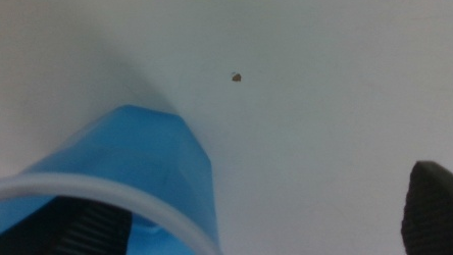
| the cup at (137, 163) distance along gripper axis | 2.5 centimetres |
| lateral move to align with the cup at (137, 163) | 4.0 centimetres left |
